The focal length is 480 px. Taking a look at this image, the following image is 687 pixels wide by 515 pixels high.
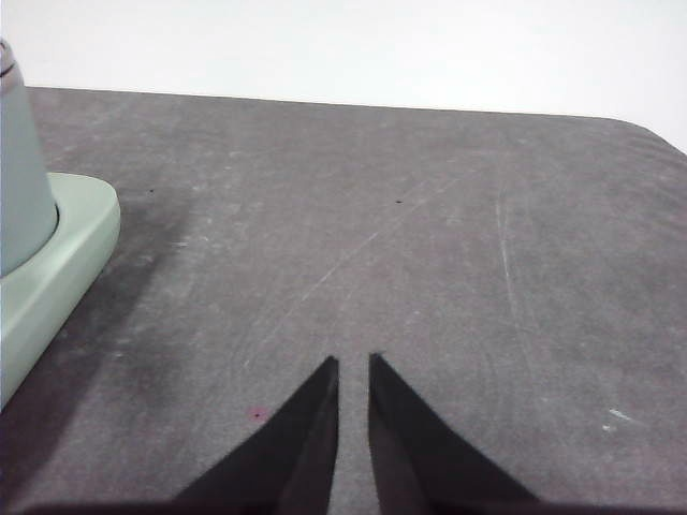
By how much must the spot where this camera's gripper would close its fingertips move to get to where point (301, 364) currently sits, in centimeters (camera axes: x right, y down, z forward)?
(-3.0, 3.3, 15.5)

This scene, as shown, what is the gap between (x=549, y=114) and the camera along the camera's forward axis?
27.50 inches

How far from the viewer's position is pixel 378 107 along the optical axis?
686mm

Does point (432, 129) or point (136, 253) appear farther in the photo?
point (432, 129)

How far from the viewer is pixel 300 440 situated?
0.081 meters

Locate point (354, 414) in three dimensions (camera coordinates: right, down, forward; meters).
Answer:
(0.001, 0.083, 0.252)

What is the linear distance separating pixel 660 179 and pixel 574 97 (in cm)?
20.6

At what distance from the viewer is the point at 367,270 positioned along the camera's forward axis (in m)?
0.357

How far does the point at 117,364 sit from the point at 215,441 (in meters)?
0.079

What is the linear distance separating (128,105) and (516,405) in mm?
586

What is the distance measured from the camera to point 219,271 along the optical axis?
346 mm

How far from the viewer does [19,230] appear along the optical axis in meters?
0.246

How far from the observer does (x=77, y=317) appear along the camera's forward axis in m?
0.298

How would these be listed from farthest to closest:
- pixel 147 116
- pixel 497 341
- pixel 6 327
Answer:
pixel 147 116 → pixel 497 341 → pixel 6 327

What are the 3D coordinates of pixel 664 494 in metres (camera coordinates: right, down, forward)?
(0.147, 0.112, 0.226)

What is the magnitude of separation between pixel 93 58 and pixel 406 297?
1.891 ft

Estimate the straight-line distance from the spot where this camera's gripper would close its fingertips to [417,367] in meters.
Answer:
0.167

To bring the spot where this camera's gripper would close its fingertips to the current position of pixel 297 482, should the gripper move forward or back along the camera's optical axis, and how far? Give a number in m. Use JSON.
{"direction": "back", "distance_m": 0.049}

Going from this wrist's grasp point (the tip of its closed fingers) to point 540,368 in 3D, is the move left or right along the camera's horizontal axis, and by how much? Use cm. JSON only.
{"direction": "right", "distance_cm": 11.1}

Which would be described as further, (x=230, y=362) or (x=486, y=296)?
(x=486, y=296)

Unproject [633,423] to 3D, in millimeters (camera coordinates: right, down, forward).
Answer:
(150, 89, 259)

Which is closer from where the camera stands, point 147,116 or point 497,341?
point 497,341

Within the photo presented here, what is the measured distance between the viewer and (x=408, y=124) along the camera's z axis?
63.0 centimetres

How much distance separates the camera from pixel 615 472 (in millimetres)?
234

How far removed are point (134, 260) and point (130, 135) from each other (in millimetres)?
250

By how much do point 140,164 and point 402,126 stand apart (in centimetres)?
31.9

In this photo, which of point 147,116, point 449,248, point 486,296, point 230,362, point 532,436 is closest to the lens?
point 532,436
